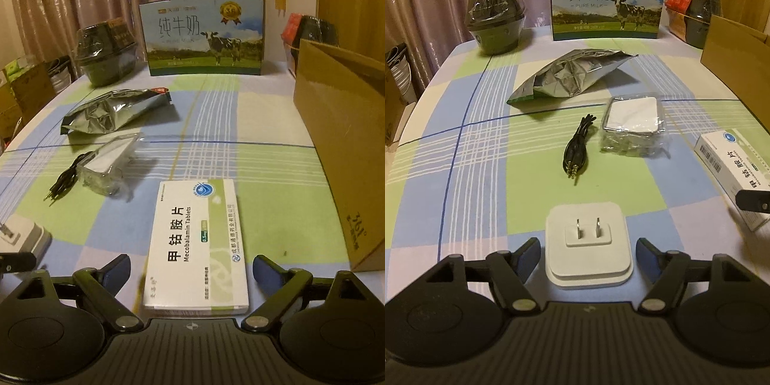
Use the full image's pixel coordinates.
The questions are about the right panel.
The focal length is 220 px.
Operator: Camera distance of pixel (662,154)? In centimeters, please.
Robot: 23.6 cm
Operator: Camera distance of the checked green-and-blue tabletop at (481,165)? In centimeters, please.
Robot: 23.4 cm
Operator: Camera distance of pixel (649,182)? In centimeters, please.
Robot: 21.6 cm
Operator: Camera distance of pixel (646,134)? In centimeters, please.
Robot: 21.1 cm
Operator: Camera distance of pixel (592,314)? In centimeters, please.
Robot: 5.7 cm
